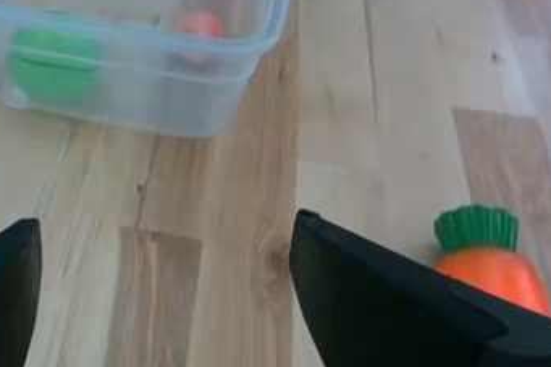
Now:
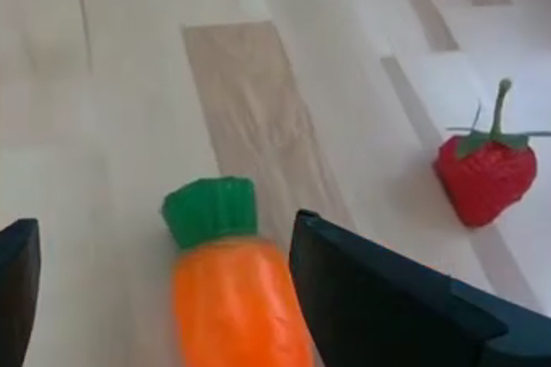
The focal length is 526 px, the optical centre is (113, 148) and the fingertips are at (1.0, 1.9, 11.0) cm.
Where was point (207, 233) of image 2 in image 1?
[476, 241]
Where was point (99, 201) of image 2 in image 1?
[373, 211]
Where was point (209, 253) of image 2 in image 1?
[476, 254]
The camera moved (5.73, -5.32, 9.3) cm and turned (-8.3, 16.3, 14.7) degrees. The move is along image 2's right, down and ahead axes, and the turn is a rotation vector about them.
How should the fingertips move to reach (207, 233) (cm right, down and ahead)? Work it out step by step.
Match in image 1: (476, 241)
Lens distortion: small
Without the rotation = (476, 241) rotated by (8.3, -16.3, -14.7) degrees = (288, 93)
Shift in y = 93 - 233 = -140 px
Pixels from centre = 93 - 148 = -55 px
Depth = (focal length × move down - pixels from centre × move ahead) / shift = (526 × (-5.32) - (-55) × 9.3) / (-140) = (-2798.32 - (-511.5)) / (-140) = -2286.82 / (-140) = 16.3 cm
Right of the camera = (x - centre x) × depth / focal length = (207 - 113) × 16.3 / 526 = 2.9 cm
Down from the camera = (y - centre y) × depth / focal length = (233 - 148) × 16.3 / 526 = 2.6 cm
From the fingertips = (right, down, depth) - fingertips = (2.9, 2.6, 16.3) - (1.0, 1.9, 11.0) = (1.9, 0.7, 5.3) cm
Would closing now pinch that exact spot? no
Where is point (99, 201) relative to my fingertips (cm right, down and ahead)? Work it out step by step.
Match in image 1: (373, 211)
Lens distortion: small
Without the rotation = (373, 211) rotated by (8.3, -16.3, -14.7) degrees = (204, 89)
Shift in y = 89 - 201 = -112 px
Pixels from centre = 89 - 148 = -59 px
Depth = (focal length × move down - pixels from centre × move ahead) / shift = (526 × (-5.32) - (-59) × 9.3) / (-112) = (-2798.32 - (-548.7)) / (-112) = -2249.62 / (-112) = 20.1 cm
Right of the camera = (x - centre x) × depth / focal length = (99 - 113) × 20.1 / 526 = -0.5 cm
Down from the camera = (y - centre y) × depth / focal length = (201 - 148) × 20.1 / 526 = 2.0 cm
From the fingertips = (right, down, depth) - fingertips = (-0.5, 2.0, 20.1) - (1.0, 1.9, 11.0) = (-1.5, 0.1, 9.1) cm
Would closing now pinch that exact spot? no
